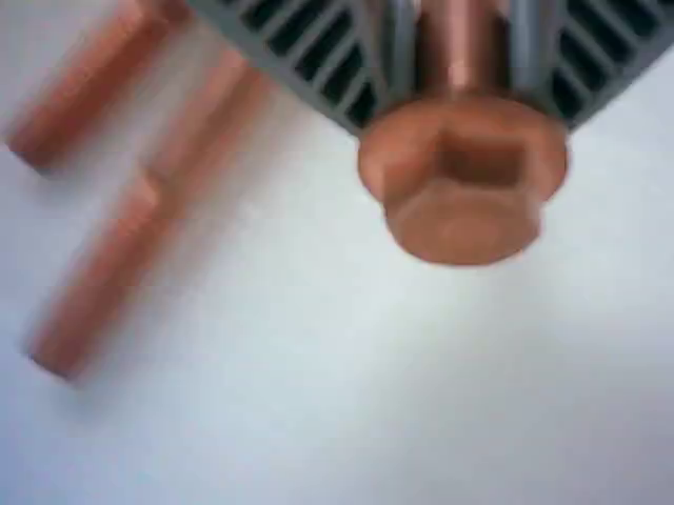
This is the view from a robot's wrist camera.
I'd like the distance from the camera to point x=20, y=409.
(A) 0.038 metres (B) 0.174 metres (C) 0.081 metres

B

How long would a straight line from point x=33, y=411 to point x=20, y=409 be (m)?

0.005 metres

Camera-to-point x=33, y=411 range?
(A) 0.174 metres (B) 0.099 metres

A

